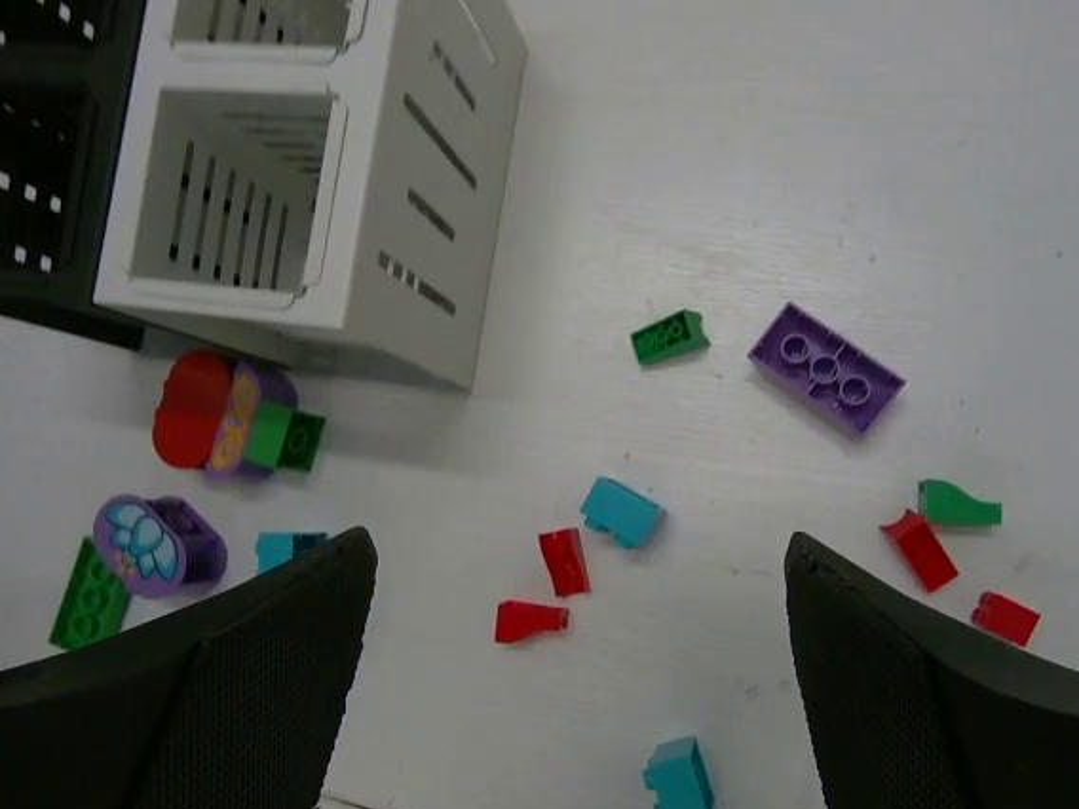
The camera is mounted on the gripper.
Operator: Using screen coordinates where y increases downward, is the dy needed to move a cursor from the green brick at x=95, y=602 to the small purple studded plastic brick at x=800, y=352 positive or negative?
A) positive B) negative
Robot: B)
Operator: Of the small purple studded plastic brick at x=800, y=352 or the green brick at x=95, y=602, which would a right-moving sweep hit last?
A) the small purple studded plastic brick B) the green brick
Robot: A)
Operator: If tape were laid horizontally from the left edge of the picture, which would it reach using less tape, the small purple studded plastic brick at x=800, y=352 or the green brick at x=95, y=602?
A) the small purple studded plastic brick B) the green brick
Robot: B)
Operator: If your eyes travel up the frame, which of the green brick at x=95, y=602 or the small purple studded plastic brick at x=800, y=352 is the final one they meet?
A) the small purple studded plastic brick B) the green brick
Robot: A)
